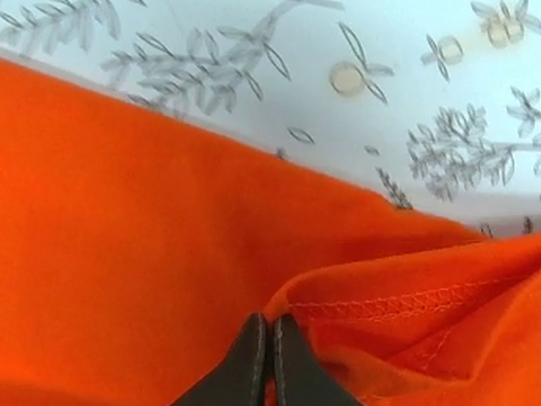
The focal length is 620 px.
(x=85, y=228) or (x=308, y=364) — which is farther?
(x=85, y=228)

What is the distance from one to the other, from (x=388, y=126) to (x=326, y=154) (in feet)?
0.059

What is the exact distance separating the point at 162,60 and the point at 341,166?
0.183ft

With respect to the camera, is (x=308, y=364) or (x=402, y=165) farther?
(x=402, y=165)

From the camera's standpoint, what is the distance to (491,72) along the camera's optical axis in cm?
16.3

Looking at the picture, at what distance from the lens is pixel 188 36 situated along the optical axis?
0.166 m

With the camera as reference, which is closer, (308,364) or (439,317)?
(308,364)

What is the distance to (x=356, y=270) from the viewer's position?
0.159 m

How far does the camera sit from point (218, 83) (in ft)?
0.549

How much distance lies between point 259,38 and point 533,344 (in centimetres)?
11.0

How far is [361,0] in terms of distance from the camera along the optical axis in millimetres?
162

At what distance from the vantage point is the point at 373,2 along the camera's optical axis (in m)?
0.162

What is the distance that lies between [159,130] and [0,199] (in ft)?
0.159

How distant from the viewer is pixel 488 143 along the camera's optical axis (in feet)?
0.545

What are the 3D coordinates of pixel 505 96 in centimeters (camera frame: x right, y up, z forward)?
(6.2, 2.8, 16.4)

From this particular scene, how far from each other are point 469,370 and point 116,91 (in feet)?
0.391

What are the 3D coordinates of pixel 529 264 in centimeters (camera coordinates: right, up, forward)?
(6.8, -1.6, 16.0)

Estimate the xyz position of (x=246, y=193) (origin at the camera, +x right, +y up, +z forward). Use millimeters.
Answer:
(-6, 2, 170)

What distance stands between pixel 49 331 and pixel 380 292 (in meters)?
0.094

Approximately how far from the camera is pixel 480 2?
0.526 ft

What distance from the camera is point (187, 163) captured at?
170 millimetres
